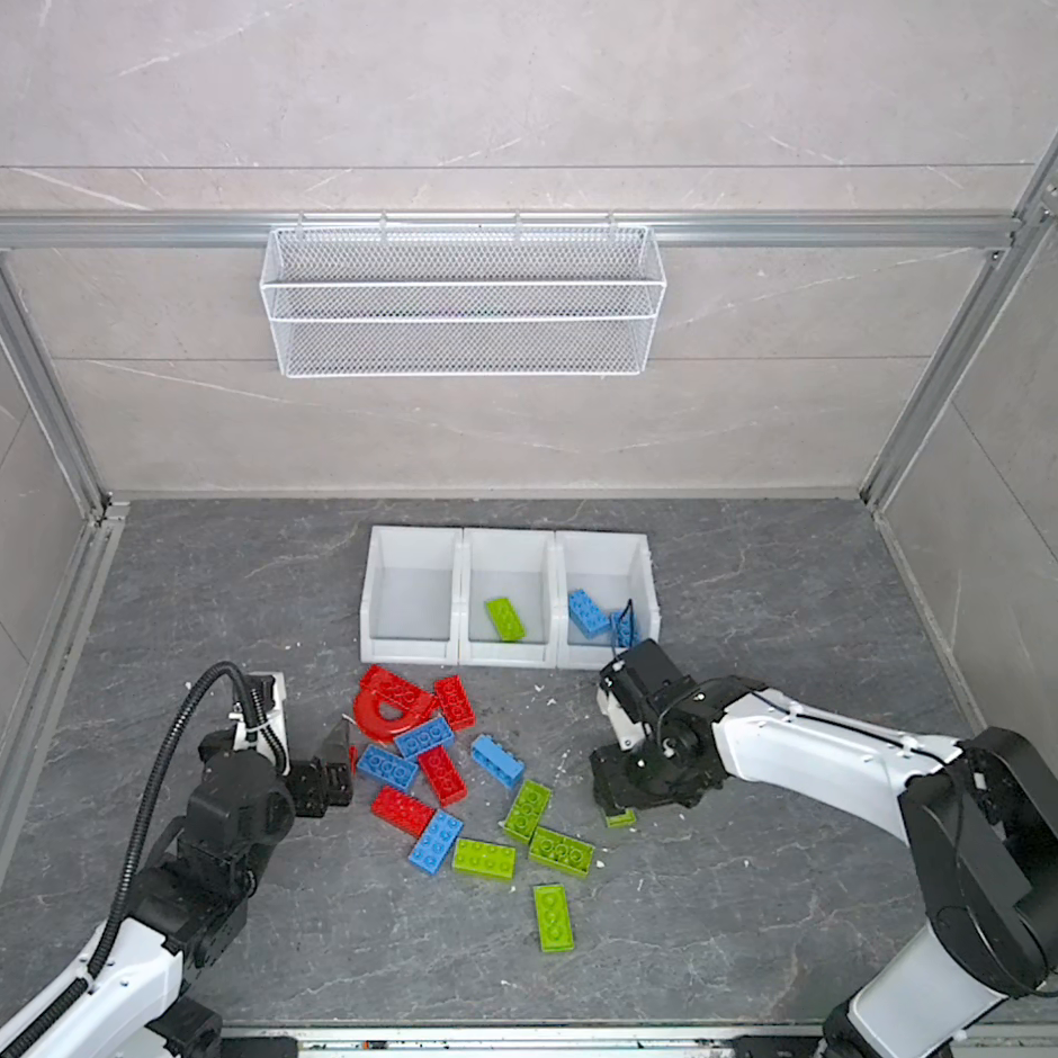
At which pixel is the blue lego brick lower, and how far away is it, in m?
(431, 846), 0.881 m
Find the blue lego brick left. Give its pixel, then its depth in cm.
(387, 769), 93.3 cm
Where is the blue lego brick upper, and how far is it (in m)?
(432, 734), 0.958 m
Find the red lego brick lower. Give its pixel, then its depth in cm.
(403, 810), 90.1 cm
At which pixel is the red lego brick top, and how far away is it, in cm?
(451, 692), 99.9 cm
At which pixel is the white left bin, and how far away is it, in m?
(410, 611), 1.088 m
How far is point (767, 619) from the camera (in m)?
1.099
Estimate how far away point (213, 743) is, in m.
0.768
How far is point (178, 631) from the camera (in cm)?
108.1
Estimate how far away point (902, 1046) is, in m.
0.617
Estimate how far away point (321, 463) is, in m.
1.241
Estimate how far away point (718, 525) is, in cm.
120.2
